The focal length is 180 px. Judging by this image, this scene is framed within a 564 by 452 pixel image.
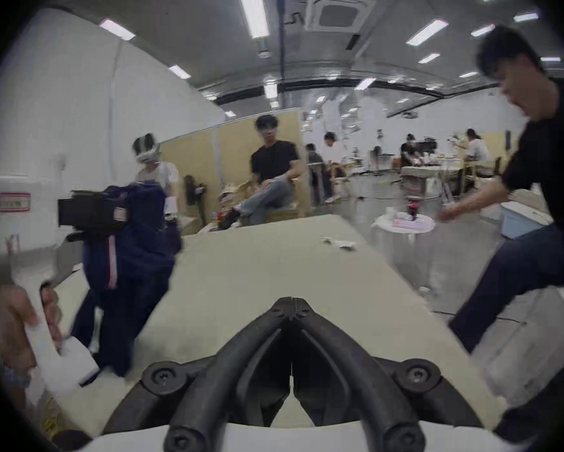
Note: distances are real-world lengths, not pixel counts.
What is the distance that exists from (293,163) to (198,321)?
4.636 ft

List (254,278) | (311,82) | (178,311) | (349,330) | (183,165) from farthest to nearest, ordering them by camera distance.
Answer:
(311,82) → (183,165) → (254,278) → (178,311) → (349,330)

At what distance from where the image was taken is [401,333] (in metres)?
0.268

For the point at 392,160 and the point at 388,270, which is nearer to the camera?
the point at 388,270

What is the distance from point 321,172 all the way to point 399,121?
6380mm

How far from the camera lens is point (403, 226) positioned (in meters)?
0.742

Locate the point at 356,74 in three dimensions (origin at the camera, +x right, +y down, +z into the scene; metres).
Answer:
(2.873, -5.929, 5.178)

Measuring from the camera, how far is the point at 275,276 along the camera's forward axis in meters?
0.551

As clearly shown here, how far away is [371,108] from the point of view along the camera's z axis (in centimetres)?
602.7

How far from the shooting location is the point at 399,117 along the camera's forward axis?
603.0 centimetres

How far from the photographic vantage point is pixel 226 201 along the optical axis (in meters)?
1.894

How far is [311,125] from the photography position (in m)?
6.556

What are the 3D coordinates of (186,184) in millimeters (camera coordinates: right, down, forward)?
(-1026, -440, 1780)

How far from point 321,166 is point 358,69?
19.121 ft

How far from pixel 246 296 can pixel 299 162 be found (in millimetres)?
1340

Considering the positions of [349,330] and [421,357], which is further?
[349,330]

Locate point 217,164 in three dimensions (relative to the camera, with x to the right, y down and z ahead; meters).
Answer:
(-0.748, -0.705, 1.963)

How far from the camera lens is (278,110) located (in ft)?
5.649

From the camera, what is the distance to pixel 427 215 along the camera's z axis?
1.928 metres

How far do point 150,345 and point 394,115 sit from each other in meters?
9.234

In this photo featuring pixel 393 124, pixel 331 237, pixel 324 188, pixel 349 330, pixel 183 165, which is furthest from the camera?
pixel 393 124

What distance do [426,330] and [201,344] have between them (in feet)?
1.540
